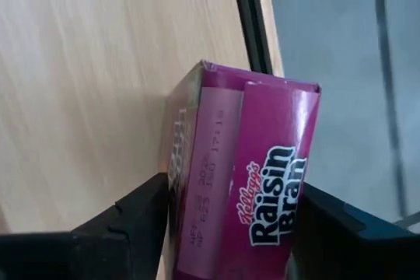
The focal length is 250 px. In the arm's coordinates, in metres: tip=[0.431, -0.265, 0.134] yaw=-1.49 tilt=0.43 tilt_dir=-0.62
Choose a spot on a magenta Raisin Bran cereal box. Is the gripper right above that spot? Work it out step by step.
Magenta Raisin Bran cereal box: at (261, 156)
Going straight down, the gripper lands at: (225, 183)
Offset right in the picture ≈ -0.003 m
Offset up in the picture ≈ 0.015 m
Picture right, in the arm's axes = (cos(yaw), sin(yaw)) = (cos(-1.49), sin(-1.49)) = (0.081, -0.997)
Picture up, in the arm's axes = (-sin(yaw), cos(yaw)) = (0.997, 0.081)
Move = offset right × picture right + offset up × picture up = -0.003 × (0.081, -0.997) + 0.015 × (0.997, 0.081) = (0.015, 0.004) m
Goal = tip + move = (0.431, -0.265) + (0.015, 0.004) = (0.446, -0.261) m
Length of the move = √(0.015² + 0.004²) = 0.016 m
Lined up (within 0.02 m)? 0.016 < 0.02, so yes
